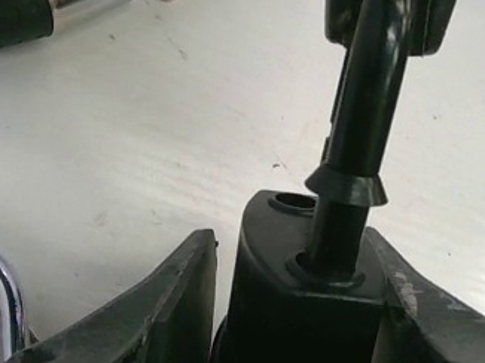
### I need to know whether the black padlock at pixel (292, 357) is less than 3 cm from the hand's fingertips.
No.

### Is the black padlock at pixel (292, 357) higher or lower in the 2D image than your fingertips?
Lower.

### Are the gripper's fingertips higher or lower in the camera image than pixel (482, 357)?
Higher.

